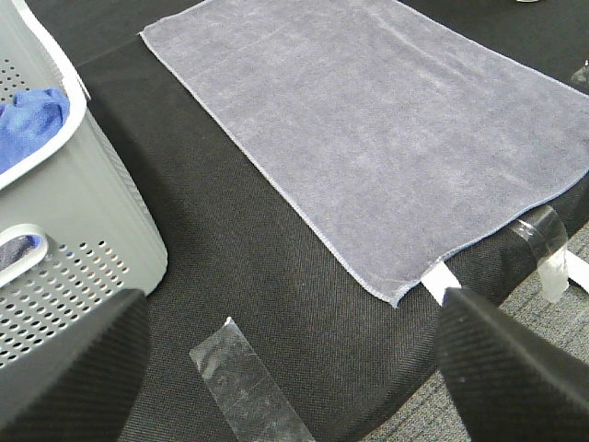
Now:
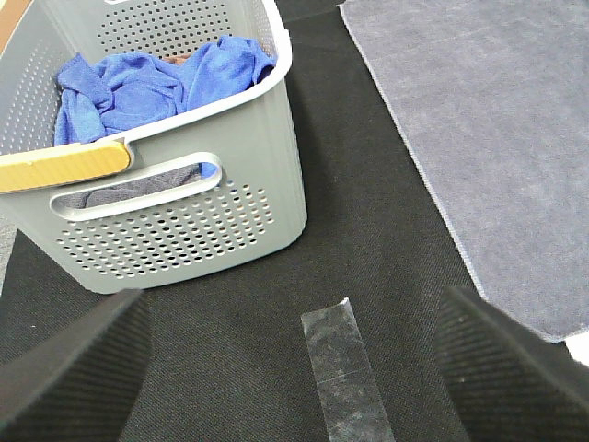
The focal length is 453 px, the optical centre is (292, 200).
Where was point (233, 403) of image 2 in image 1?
out of view
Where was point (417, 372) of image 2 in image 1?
[312, 360]
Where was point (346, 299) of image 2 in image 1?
[229, 319]
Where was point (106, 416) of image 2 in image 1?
on the gripper
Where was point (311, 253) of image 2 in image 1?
[182, 286]
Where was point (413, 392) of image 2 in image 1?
[314, 380]
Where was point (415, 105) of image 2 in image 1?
[241, 112]
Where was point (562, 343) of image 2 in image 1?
[420, 284]
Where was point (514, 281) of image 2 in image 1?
[369, 245]
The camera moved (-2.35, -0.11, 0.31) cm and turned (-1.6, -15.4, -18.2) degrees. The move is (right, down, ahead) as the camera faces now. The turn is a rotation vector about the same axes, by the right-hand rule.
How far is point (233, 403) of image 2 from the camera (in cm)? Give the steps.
In image 1: out of view, so can't triangulate
Depth by eye ≈ 35.2 cm
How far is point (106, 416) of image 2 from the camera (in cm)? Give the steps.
In image 1: it moves with the camera, so can't triangulate
Depth by eye ≈ 9.6 cm
